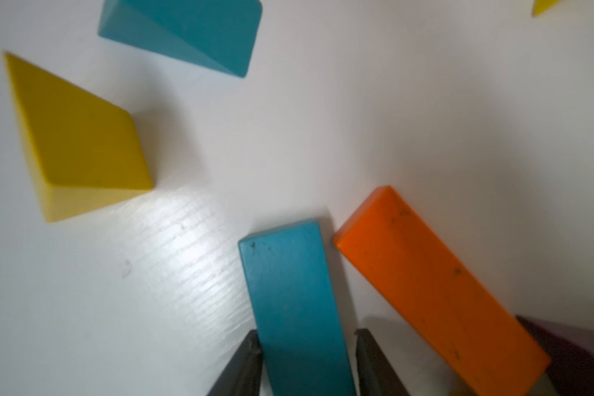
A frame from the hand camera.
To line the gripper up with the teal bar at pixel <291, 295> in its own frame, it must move 0.02m up.
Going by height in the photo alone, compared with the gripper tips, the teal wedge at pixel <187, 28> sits higher.
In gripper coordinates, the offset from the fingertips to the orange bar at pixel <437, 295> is 0.05m to the right, 0.02m up and 0.01m forward.
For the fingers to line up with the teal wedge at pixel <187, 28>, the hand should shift 0.04m to the left.
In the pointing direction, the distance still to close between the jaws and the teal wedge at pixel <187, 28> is 0.03m.
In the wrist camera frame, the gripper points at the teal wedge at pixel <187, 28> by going up.
